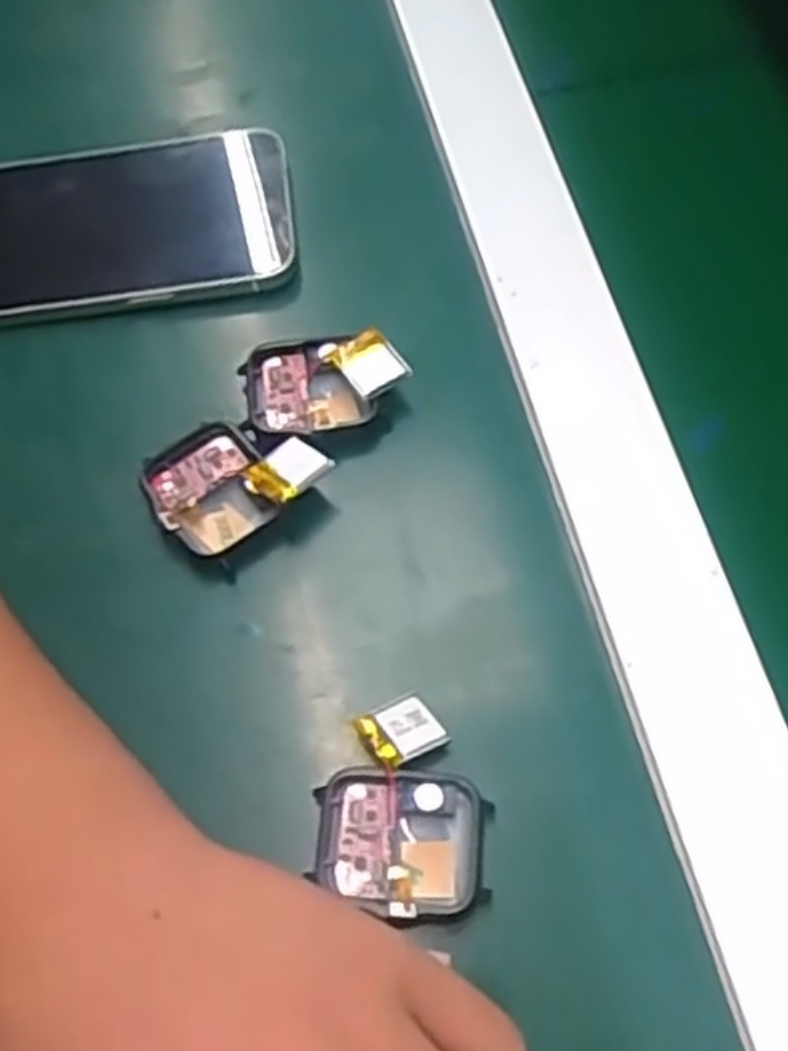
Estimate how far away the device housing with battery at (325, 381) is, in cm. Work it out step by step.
Edge pixels: (245, 397), (412, 371)
True span ≈ 5.5 cm
Span in pixels = √((412 − 245)² + (397 − 371)²) = 169 px
Focal length ≈ 1040 px
Distance from the camera = focal length × true span / span in pixels = 1040 × 5.5 / 169 = 33.8 cm
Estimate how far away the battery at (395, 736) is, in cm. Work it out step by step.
Edge pixels: (366, 749), (435, 716)
True span ≈ 2.2 cm
Span in pixels = √((435 − 366)² + (749 − 716)²) = 76 px
Distance from the camera = focal length × true span / span in pixels = 1040 × 2.2 / 76 = 30.1 cm
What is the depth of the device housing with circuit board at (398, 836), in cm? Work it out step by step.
Edge pixels: (305, 876), (483, 876)
True span ≈ 4.8 cm
Span in pixels = 483 − 305 = 178 px
Distance from the camera = focal length × true span / span in pixels = 1040 × 4.8 / 178 = 28.0 cm
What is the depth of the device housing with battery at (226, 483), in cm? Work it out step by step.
Edge pixels: (164, 531), (304, 439)
True span ≈ 5.3 cm
Span in pixels = √((304 − 164)² + (531 − 439)²) = 168 px
Distance from the camera = focal length × true span / span in pixels = 1040 × 5.3 / 168 = 32.8 cm
